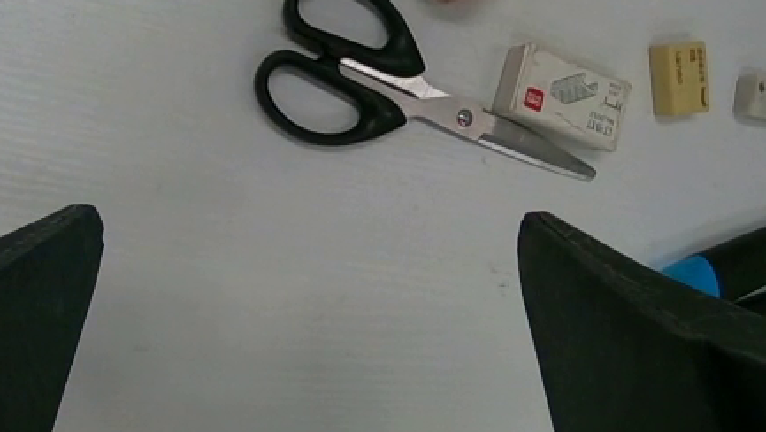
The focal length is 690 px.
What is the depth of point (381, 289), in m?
0.277
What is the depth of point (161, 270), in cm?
25.1
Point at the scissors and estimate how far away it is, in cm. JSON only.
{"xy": [383, 80], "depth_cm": 27.0}
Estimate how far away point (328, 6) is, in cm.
26.5
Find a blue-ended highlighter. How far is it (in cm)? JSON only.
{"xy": [733, 270], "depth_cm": 31.5}
